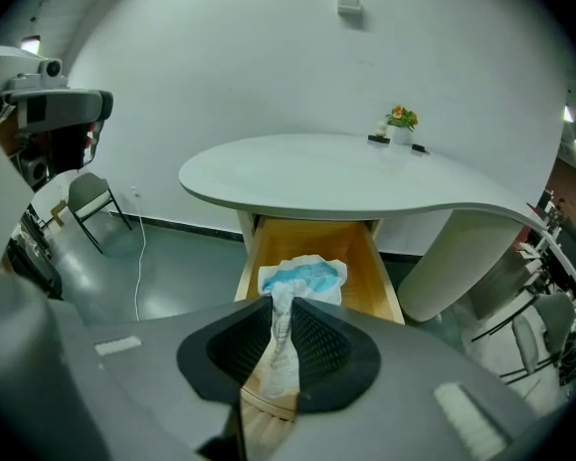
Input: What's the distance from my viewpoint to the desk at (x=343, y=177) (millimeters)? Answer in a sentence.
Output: The desk at (x=343, y=177) sits 168 mm from the camera.
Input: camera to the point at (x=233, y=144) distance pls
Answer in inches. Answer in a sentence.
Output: The point at (x=233, y=144) has a depth from the camera of 14.4 in.
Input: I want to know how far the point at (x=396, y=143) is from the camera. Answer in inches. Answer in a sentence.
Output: The distance from the camera to the point at (x=396, y=143) is 18.0 in.
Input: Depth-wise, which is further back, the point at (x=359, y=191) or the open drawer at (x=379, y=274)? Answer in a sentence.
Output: Between the point at (x=359, y=191) and the open drawer at (x=379, y=274), the object deeper in the scene is the open drawer at (x=379, y=274).
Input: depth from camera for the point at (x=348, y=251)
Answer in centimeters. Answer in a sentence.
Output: The point at (x=348, y=251) has a depth from the camera of 32.1 cm.
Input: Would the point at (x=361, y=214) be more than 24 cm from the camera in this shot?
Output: no
